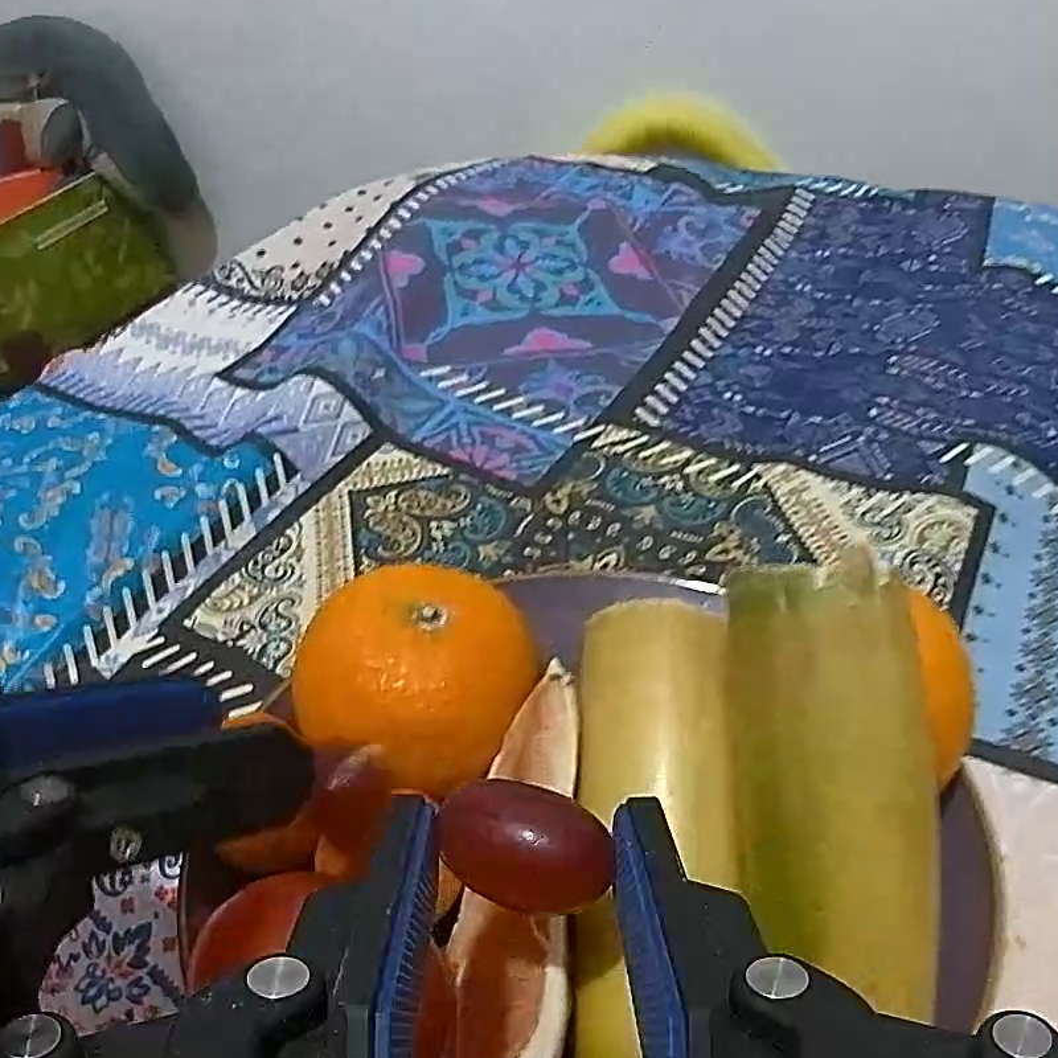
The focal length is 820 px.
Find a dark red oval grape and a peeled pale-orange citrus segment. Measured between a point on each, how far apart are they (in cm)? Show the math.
Dark red oval grape: pixel (524, 845), depth ≈ 11.2 cm
Peeled pale-orange citrus segment: pixel (528, 942), depth ≈ 13.7 cm
Offset across the image ≈ 2.5 cm
Depth offset = 13.7 − 11.2 = 2.5 cm
Straight-line distance = √(offset across the image² + depth offset²) = √(2.5² + 2.5²) = 3.5 cm
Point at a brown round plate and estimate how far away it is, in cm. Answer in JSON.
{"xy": [974, 902], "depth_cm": 15.7}
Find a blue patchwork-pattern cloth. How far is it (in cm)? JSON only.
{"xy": [819, 347], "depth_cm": 35.1}
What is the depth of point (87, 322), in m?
1.28
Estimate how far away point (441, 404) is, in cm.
35.1
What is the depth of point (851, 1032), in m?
0.07
